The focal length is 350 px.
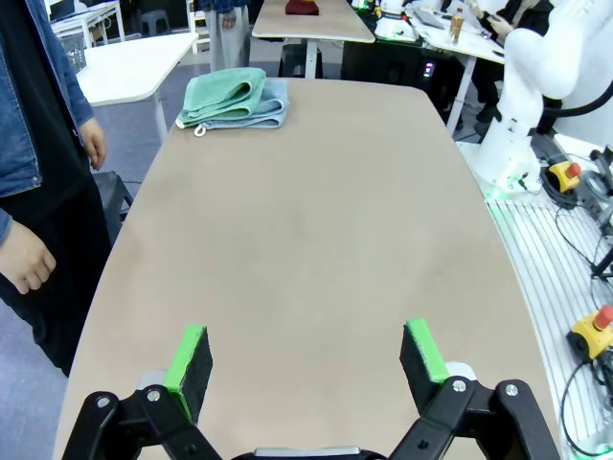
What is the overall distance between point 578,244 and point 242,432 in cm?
87.8

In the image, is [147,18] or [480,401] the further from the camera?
[147,18]

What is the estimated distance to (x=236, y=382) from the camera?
347 mm

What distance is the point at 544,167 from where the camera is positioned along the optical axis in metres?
0.845

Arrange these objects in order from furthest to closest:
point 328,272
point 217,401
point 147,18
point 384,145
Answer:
point 147,18, point 384,145, point 328,272, point 217,401

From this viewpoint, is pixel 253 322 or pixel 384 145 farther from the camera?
pixel 384 145

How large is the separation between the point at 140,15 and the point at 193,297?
176.11 inches

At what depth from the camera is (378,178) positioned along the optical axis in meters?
0.580

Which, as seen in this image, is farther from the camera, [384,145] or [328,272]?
[384,145]

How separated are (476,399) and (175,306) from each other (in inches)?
14.96

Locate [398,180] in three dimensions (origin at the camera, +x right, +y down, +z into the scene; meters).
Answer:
(0.162, -0.096, 0.580)

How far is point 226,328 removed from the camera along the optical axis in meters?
0.390

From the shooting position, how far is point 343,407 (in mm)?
334

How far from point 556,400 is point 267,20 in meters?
1.992

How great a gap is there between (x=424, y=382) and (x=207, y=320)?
13.15 inches

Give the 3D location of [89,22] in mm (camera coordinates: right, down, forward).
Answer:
(-2442, -2423, 2851)

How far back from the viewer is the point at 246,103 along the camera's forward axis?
0.644 meters

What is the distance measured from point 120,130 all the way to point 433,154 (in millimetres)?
2403

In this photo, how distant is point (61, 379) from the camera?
1.104 meters

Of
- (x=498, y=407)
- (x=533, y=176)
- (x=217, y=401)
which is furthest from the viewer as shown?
(x=533, y=176)

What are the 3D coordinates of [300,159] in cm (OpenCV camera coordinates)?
(-0.8, -13.6, 60.5)

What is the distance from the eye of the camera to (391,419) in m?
0.326

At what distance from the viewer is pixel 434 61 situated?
88.23 inches
